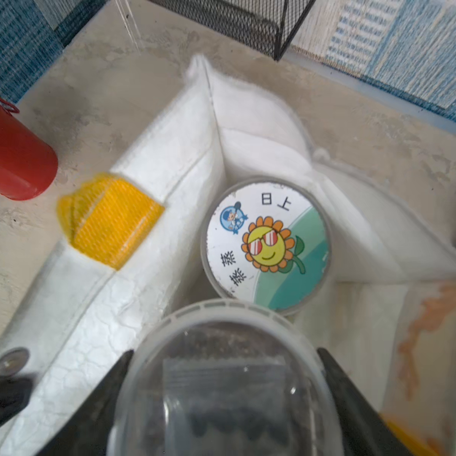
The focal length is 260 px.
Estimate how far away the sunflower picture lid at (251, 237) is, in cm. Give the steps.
Actual span ≈ 7.8 cm
Edge pixels: (206, 225), (330, 260)
Apparent span = √((330 - 206)² + (260 - 225)²) = 129 px
Depth = focal length × actual span / apparent span = 260 × 7.8 / 129 = 15.7 cm
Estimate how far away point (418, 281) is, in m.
0.112
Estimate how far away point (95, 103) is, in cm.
41.2
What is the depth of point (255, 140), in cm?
13.8
